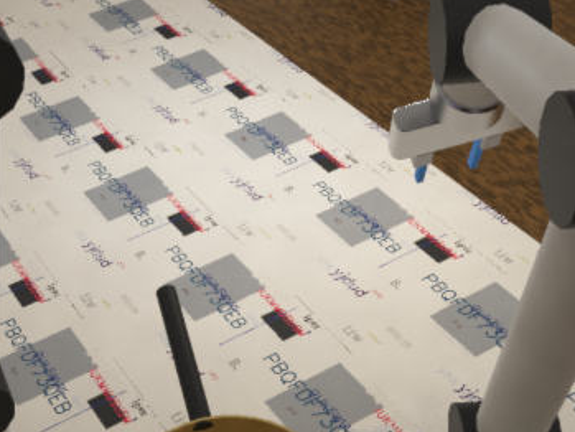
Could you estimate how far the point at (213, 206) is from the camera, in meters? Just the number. 1.41
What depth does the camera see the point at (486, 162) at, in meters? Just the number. 2.64
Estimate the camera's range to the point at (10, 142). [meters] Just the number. 1.55
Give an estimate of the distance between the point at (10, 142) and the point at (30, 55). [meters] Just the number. 0.26
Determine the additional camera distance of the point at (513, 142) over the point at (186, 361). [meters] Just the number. 1.68
